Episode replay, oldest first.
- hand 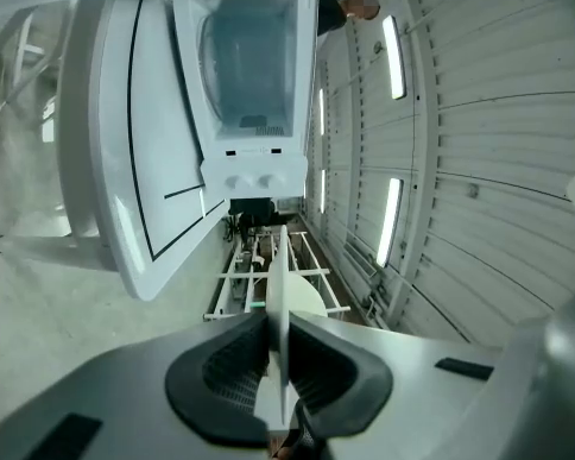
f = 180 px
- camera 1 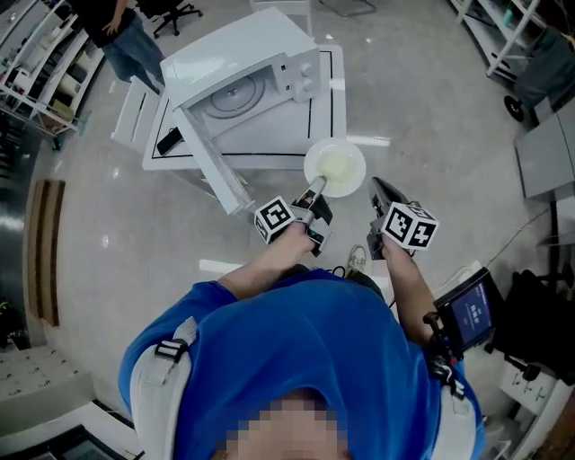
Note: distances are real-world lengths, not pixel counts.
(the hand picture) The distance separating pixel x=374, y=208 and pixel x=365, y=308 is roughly 1.9 metres.
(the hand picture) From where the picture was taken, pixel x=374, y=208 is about 3.3 metres away.
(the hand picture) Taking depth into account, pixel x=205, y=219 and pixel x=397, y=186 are 2.3 metres apart.
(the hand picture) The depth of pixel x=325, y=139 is 4.6 metres.
